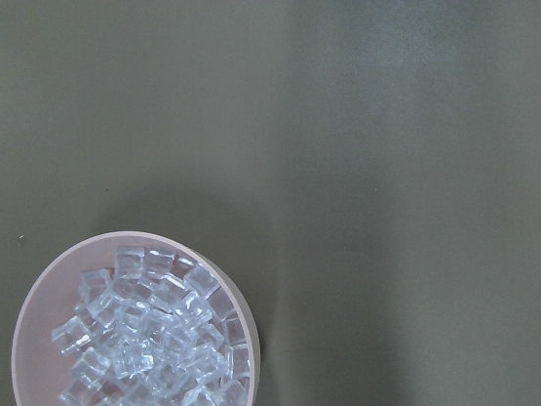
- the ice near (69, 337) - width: 2.7 cm.
